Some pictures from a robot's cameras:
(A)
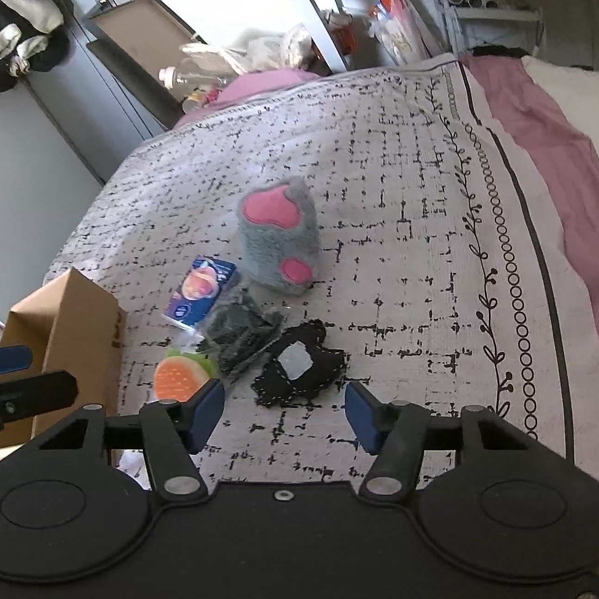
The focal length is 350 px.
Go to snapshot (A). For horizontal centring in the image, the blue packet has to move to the right.
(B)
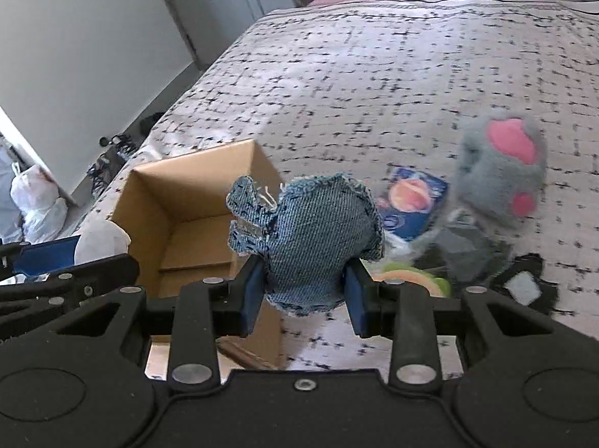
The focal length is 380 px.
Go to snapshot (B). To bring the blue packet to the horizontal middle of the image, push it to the left.
